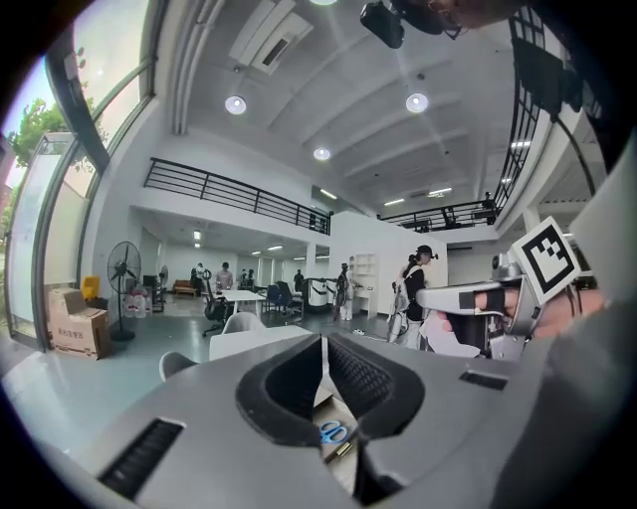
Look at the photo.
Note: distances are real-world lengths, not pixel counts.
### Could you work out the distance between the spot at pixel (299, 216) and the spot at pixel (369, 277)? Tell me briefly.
I'd say 2.9 metres.

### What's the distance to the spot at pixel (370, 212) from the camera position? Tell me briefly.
7.6 metres from the camera.

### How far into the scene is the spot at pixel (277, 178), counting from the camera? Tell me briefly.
Approximately 4.3 metres.

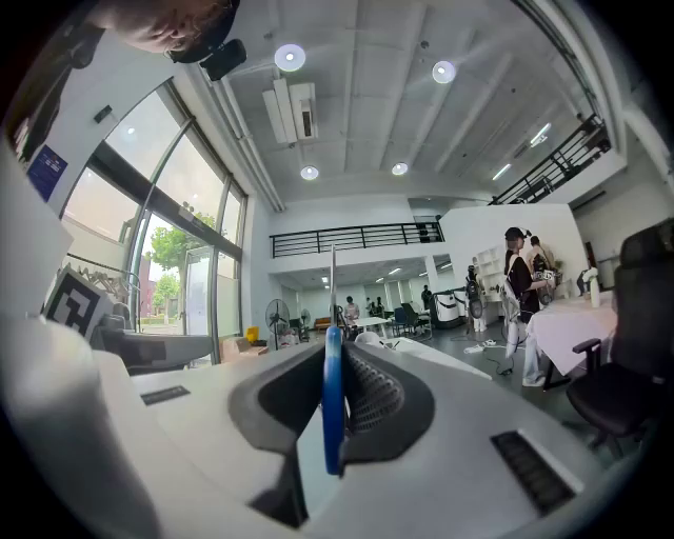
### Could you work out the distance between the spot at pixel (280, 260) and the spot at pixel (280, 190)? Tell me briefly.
I'd say 2.7 metres.

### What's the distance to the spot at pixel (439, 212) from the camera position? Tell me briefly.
6.3 metres from the camera.

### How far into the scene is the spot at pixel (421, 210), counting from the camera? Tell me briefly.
Approximately 6.4 metres.

